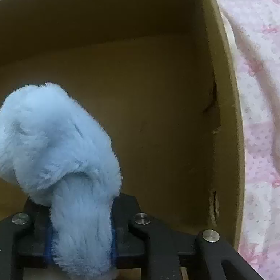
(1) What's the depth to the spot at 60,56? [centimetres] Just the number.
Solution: 21.4
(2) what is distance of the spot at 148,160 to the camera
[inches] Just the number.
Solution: 7.6
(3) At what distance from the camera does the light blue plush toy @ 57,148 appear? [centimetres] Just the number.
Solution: 7.6
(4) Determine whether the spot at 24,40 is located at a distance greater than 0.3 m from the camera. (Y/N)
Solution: N.
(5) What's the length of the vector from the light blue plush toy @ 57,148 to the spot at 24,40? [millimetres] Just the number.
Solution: 165
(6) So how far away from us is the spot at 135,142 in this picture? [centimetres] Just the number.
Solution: 19.7
